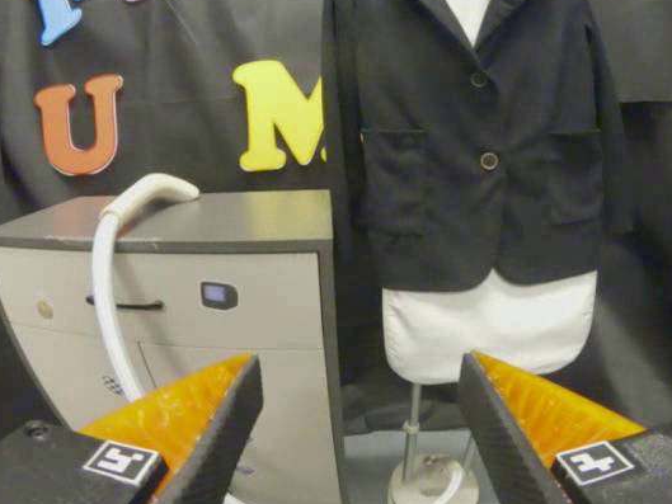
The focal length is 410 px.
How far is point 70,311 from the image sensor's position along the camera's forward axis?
456 millimetres

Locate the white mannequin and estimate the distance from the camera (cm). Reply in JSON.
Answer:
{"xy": [488, 324], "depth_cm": 54.2}

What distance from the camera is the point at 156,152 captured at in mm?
945

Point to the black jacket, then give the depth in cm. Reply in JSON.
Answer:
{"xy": [473, 118], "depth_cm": 49.4}

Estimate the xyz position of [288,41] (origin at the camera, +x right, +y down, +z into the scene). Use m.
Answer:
(-0.124, -0.574, 0.857)

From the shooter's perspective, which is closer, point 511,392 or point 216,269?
point 511,392

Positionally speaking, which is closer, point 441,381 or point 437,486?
point 441,381

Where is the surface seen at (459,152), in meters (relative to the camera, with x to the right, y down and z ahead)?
(0.162, -0.148, 0.507)

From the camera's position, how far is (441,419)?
3.950ft

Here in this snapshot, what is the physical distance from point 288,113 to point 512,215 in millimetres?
627

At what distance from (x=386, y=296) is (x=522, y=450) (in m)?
0.48

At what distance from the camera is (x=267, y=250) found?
44.3 cm

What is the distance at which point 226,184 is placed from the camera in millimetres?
985

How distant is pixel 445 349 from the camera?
0.56 m

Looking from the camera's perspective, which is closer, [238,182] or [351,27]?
[351,27]

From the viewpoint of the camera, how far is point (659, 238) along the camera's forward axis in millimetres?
679

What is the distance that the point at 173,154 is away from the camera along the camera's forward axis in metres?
0.95

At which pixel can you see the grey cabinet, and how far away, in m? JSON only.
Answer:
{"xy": [206, 295], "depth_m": 0.459}

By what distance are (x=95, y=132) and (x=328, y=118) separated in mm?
720

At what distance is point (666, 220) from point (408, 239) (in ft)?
1.97

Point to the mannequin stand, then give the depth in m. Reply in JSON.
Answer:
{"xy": [424, 490], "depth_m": 0.921}
